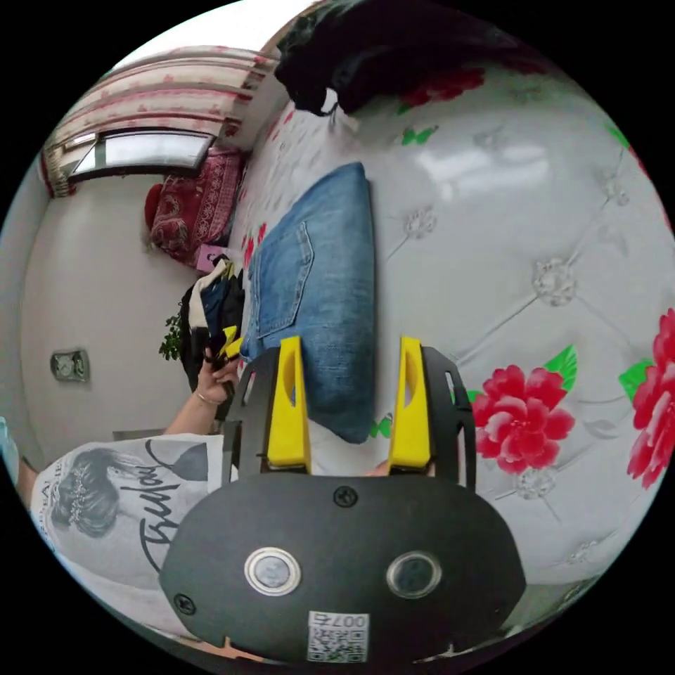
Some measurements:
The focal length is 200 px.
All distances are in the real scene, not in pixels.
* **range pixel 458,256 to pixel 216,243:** 158.6 cm.
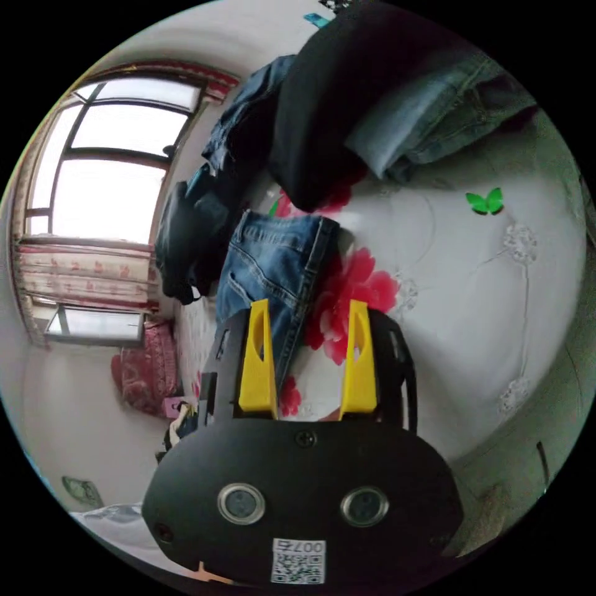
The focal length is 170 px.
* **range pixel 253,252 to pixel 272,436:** 24.2 cm.
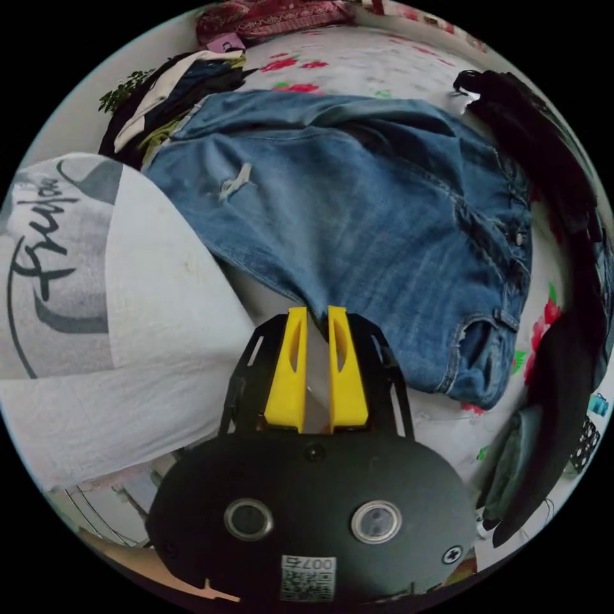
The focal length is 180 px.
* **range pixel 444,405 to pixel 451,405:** 1.2 cm.
